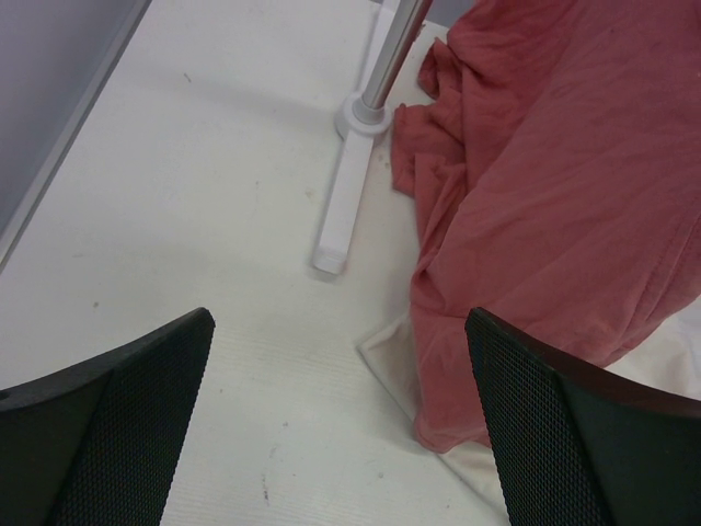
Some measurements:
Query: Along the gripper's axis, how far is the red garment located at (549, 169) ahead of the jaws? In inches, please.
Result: approximately 6.2in
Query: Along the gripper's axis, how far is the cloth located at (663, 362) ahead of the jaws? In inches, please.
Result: approximately 5.2in
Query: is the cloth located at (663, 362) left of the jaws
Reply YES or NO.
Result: NO
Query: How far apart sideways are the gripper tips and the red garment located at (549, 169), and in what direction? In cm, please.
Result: right: 13.8cm
